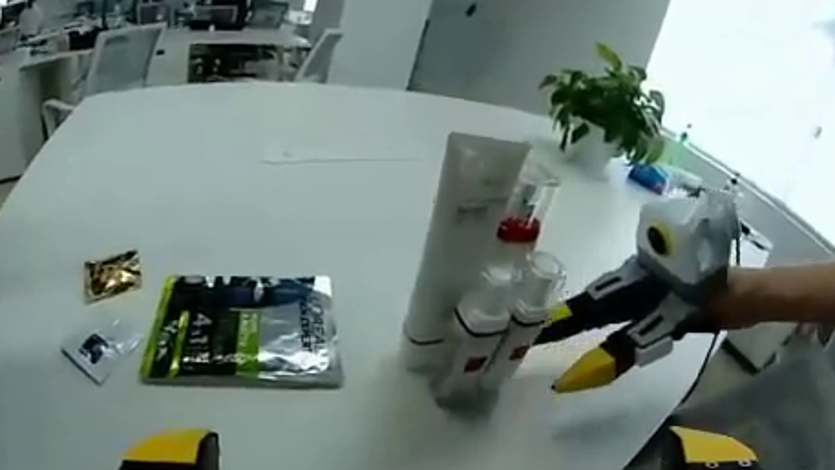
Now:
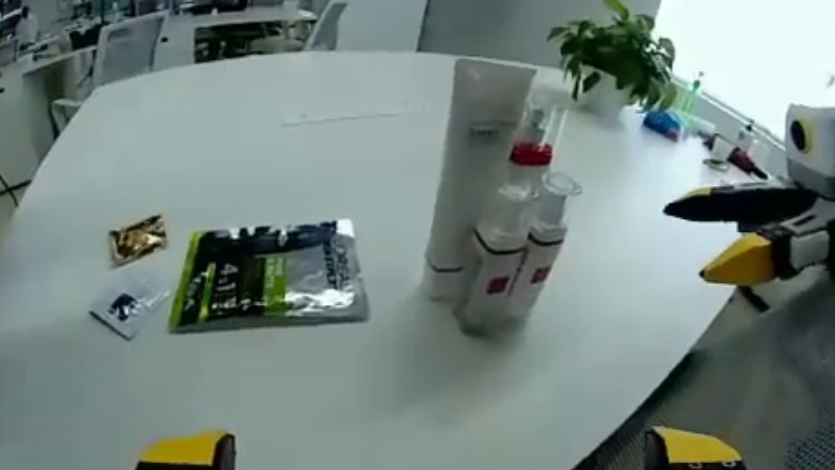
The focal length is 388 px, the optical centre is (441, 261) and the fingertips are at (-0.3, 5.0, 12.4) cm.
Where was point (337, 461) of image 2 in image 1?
out of view
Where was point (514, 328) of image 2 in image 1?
[489, 403]
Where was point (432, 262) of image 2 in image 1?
[409, 333]
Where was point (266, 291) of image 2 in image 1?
[239, 349]
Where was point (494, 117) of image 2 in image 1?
[484, 194]
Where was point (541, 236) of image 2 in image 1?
[523, 318]
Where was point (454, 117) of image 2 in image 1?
[443, 191]
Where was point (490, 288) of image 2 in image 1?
[468, 365]
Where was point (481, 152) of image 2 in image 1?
[468, 230]
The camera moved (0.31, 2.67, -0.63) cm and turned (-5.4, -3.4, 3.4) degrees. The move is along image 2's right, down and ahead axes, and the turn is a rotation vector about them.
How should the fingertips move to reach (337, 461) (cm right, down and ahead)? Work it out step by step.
Match in image 1: out of view, so can't triangulate
Depth ≈ 19.9 cm
Right of the camera ≈ -6.1 cm
Down from the camera ≈ 11.7 cm
From the fingertips = (right, down, depth) − fingertips = (-6.1, 11.7, 19.9) − (-0.3, 5.0, 12.4) = (-5.8, 6.7, 7.5) cm
Between the fingers? no
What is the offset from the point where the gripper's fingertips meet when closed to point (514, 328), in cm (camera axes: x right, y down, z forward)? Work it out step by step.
Match in image 1: (489, 403)
Lens distortion: too large to triangulate
Depth ≈ 30.9 cm
Right of the camera ≈ 5.9 cm
Down from the camera ≈ 5.5 cm
From the fingertips = (right, down, depth) − fingertips = (5.9, 5.5, 30.9) − (-0.3, 5.0, 12.4) = (6.2, 0.5, 18.5) cm
Between the fingers? no
